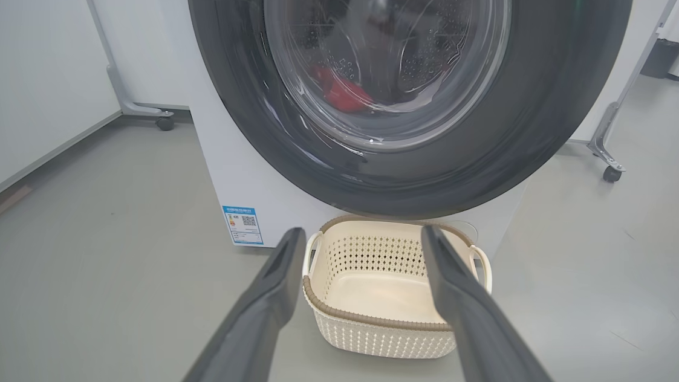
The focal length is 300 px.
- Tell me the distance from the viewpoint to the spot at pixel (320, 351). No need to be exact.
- 463 mm from the camera.
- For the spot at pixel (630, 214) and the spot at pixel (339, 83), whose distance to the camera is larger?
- The spot at pixel (630, 214).
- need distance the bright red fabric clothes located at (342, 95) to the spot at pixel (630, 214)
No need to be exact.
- About 913 mm, straight-line.
